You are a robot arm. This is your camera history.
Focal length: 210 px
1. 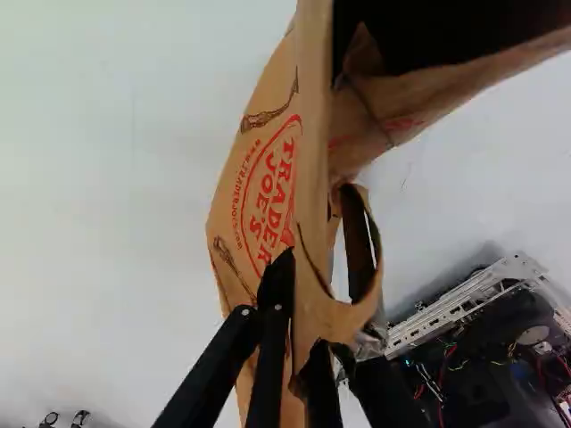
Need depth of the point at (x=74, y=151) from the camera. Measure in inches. 15.9
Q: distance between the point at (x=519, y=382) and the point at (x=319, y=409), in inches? 22.3
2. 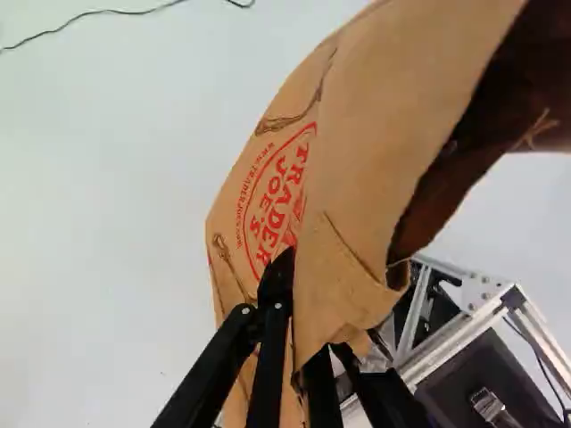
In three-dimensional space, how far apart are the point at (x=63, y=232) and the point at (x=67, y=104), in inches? 22.1
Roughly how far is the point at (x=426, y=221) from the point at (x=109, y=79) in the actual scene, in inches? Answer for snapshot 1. 24.5
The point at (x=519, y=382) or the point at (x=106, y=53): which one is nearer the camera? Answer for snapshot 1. point at (x=106, y=53)
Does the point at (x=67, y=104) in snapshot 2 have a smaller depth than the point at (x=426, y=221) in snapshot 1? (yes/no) no
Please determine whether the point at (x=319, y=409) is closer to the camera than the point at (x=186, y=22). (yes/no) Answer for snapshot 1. yes
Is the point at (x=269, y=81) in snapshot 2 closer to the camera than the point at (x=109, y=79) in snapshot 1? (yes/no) no
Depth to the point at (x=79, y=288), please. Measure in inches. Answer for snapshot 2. 34.7
